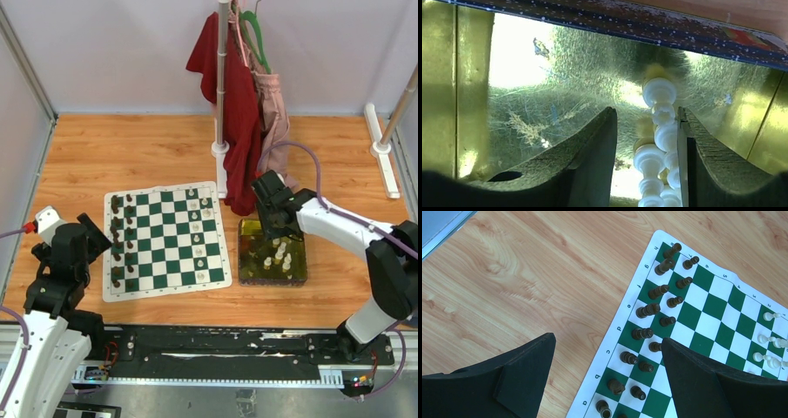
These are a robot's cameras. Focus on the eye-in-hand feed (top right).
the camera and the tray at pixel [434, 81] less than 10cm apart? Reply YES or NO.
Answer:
NO
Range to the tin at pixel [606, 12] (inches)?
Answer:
5.1in
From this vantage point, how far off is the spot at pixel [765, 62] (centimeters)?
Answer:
11.6cm
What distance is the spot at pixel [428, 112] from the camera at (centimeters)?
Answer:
15.9cm
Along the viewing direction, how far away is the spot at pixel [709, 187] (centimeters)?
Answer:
6.2cm
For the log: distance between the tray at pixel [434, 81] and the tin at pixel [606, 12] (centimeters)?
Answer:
8.4cm
